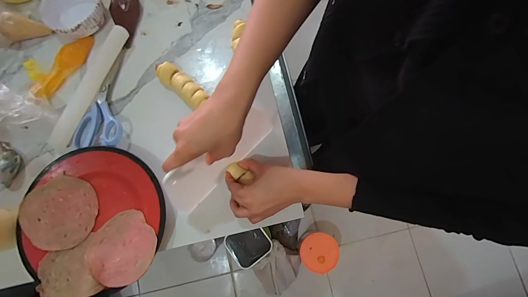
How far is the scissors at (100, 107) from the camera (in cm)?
45.4
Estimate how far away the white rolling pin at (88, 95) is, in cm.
45.4
